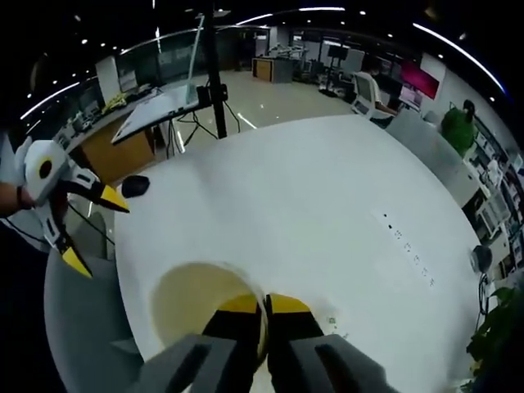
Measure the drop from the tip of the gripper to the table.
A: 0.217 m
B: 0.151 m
B
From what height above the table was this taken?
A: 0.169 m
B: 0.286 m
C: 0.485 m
B
